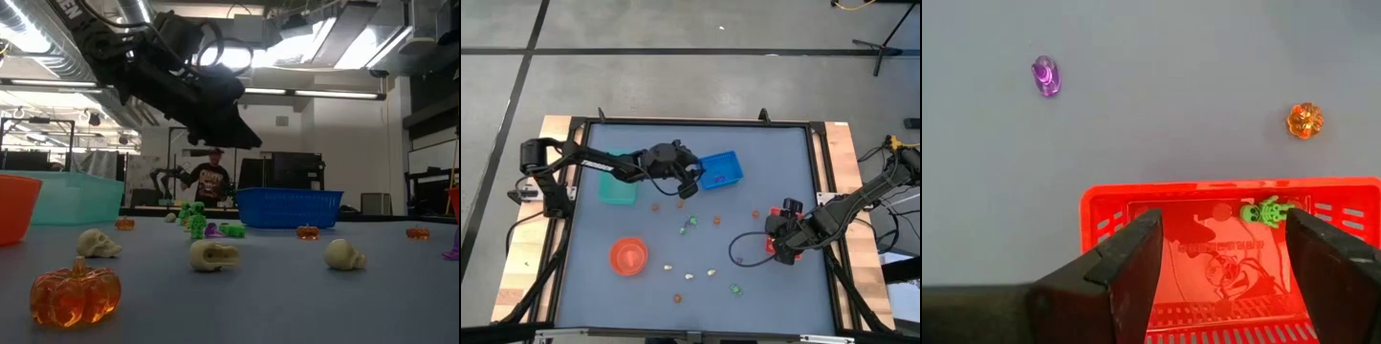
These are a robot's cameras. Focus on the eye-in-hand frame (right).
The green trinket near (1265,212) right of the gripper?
Yes.

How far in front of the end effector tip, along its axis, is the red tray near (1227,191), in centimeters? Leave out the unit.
5

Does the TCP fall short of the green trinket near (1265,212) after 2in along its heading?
Yes.

